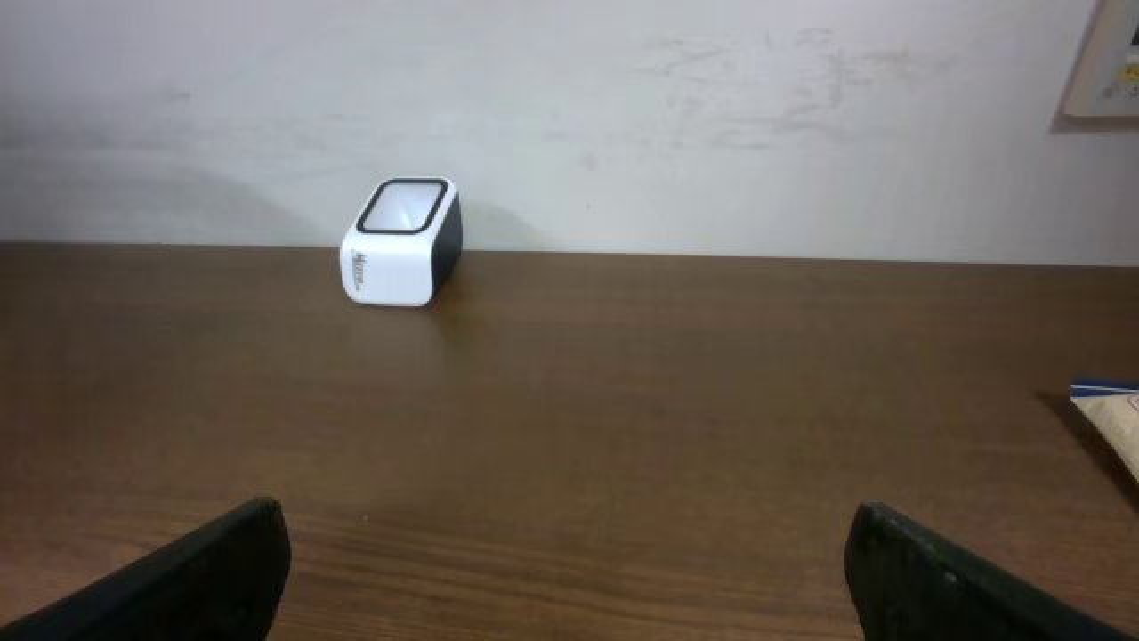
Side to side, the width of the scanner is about 12 centimeters.
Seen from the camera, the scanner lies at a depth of 52 centimeters.
